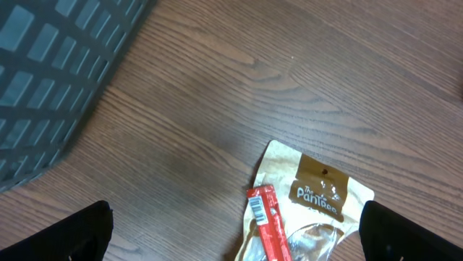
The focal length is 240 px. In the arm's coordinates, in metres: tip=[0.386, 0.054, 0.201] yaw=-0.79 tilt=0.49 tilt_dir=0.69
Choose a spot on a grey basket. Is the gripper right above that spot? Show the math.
Grey basket: at (66, 37)
Going straight down, the gripper lands at: (224, 162)
Error right in the image ~ -0.119 m
Error up in the image ~ 0.106 m
Image right, in the arm's axes = (cos(yaw), sin(yaw)) = (cos(-0.79), sin(-0.79)) = (0.704, -0.710)
Image up, in the arm's axes = (-sin(yaw), cos(yaw)) = (0.710, 0.704)
Move = error right * image right + error up * image up = -0.119 * (0.704, -0.710) + 0.106 * (0.710, 0.704) = (-0.009, 0.159) m
Target = tip + move = (0.386, 0.054) + (-0.009, 0.159) = (0.377, 0.213) m
Length of the move = sqrt((-0.009)**2 + 0.159**2) = 0.159 m
Lined up (within 0.02 m)? 0.159 >= 0.02, so no
